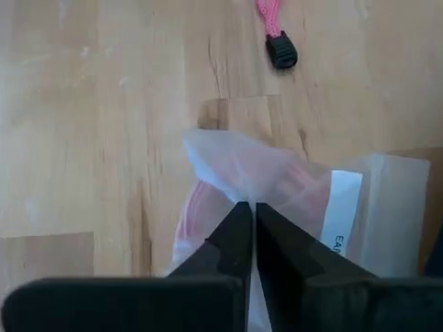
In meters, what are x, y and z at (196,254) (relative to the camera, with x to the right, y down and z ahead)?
(-0.006, 0.020, 0.068)

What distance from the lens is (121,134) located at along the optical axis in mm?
135

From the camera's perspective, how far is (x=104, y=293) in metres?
0.034

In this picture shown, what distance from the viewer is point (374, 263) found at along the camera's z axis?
0.117m

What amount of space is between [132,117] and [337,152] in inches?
3.63

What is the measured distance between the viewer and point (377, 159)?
0.127 m

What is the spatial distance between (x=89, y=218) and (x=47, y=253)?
0.022 meters

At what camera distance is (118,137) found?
13.5 centimetres

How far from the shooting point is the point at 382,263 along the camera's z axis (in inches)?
4.63

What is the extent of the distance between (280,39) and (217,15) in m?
0.033

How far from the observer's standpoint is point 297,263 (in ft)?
0.211

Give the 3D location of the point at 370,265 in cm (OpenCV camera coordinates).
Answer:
(5.9, 3.9, 11.7)

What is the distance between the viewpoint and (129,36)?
0.145m

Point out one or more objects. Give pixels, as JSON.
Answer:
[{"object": "clear bag", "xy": [301, 197]}]
